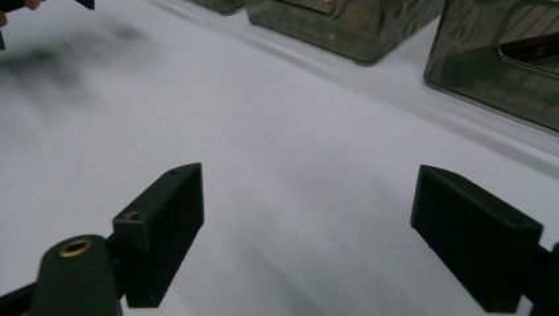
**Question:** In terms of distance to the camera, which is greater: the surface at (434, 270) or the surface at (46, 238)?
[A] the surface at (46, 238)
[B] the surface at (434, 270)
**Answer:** [A]

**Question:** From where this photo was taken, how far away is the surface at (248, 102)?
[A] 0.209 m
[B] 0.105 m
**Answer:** [A]

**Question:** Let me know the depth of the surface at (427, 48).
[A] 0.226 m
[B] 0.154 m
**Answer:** [A]

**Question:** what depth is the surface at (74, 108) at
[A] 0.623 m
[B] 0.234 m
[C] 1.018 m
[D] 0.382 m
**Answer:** [B]

